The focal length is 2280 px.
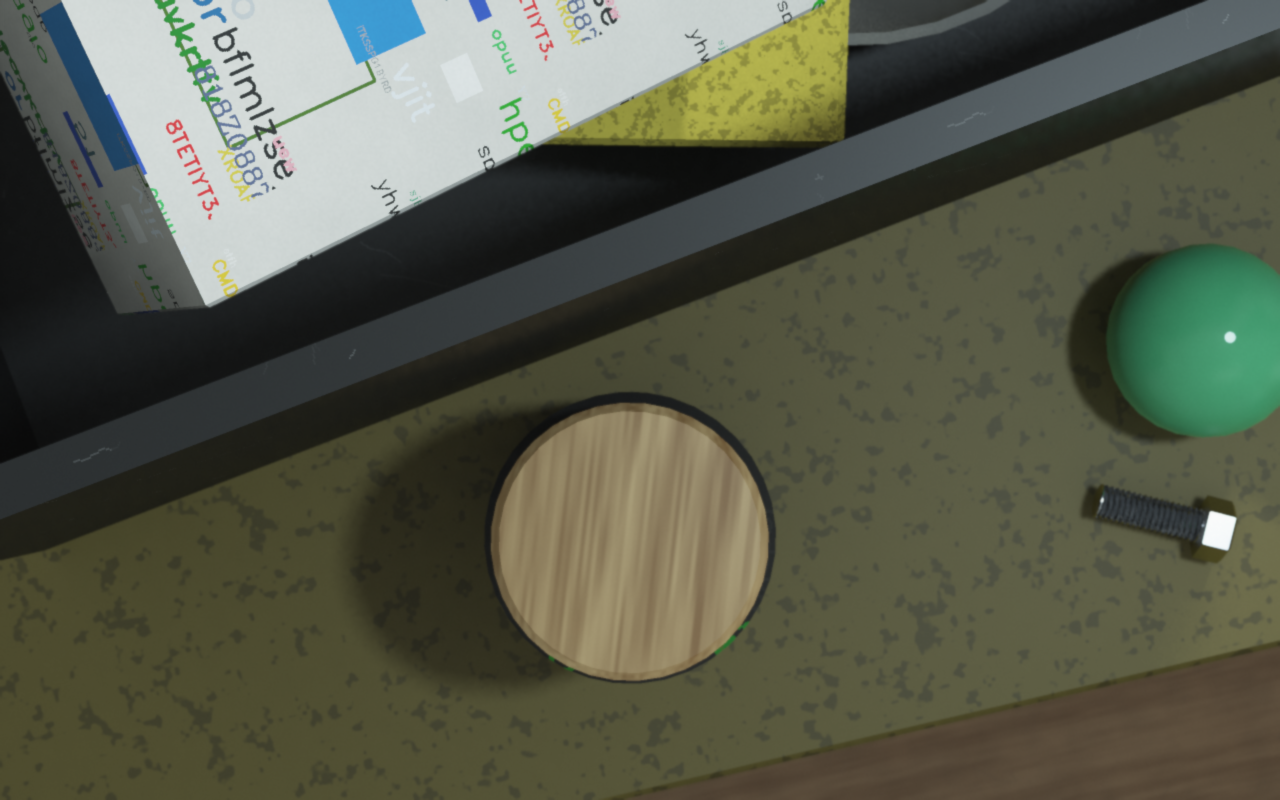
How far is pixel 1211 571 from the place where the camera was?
64.7 centimetres

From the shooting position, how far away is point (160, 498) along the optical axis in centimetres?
59.8

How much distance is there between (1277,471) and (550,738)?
0.720ft

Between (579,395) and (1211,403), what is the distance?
0.571ft

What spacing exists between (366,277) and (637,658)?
16.3 centimetres

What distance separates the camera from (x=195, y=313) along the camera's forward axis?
0.645 m

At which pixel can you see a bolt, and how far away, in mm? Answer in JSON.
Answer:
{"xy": [1173, 519], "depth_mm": 635}

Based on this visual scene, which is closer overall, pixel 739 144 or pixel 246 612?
pixel 739 144

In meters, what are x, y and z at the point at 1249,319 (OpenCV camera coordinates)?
(0.159, -0.021, 0.596)

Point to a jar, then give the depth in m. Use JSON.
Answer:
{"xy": [630, 537], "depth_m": 0.536}

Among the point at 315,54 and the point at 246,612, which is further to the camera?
the point at 246,612

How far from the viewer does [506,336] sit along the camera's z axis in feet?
1.526

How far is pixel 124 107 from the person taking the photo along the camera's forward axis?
43.1cm

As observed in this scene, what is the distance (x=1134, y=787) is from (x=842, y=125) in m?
1.085

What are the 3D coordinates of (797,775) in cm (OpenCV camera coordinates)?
(10.8, 25.7, 155.9)

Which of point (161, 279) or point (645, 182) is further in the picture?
point (645, 182)

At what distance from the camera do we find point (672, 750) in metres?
0.647

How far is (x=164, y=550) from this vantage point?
25.48 inches

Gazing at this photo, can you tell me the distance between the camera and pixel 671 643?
1.759 ft
